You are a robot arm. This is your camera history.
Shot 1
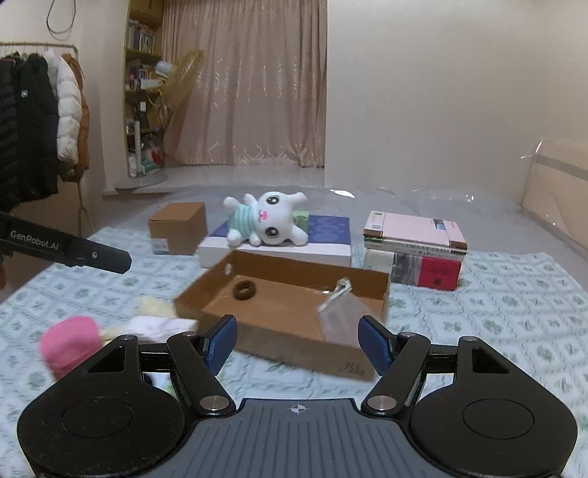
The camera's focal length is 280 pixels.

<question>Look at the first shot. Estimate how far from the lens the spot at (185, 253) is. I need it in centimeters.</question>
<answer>73</answer>
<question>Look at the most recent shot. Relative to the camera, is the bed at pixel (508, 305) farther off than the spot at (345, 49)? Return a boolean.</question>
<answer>false</answer>
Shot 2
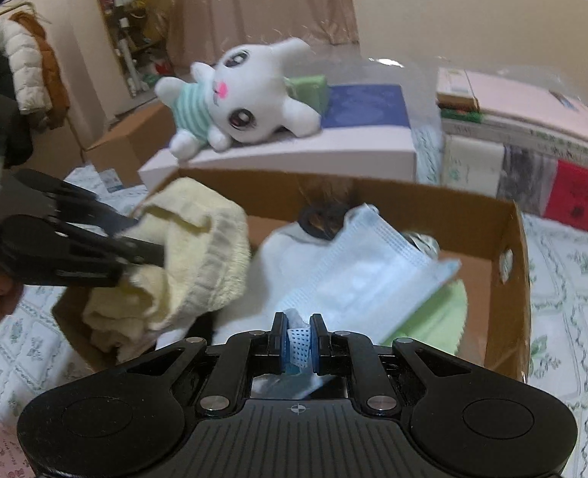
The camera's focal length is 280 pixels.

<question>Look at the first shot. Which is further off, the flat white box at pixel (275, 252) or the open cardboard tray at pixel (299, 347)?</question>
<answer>flat white box</answer>
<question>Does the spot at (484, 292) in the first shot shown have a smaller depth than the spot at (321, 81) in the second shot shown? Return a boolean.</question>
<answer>false</answer>
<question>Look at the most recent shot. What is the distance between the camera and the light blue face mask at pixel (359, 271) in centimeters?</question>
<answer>18</answer>
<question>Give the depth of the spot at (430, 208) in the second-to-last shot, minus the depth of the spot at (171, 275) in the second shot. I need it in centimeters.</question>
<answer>94</answer>
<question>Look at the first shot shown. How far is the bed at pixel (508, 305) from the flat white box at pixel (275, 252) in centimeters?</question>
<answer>55</answer>
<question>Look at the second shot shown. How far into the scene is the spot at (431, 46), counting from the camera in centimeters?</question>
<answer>79</answer>
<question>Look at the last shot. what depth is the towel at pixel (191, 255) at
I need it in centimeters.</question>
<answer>19</answer>
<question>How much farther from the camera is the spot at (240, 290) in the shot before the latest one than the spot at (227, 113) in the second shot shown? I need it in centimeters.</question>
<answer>29</answer>
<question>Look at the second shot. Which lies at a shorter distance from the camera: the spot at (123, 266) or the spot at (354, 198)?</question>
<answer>spot at (123, 266)</answer>
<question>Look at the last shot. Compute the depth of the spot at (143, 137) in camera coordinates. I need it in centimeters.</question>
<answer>42</answer>
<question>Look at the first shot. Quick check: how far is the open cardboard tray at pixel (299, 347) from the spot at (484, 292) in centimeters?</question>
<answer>46</answer>
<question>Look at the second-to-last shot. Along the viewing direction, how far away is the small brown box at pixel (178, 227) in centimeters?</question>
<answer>71</answer>
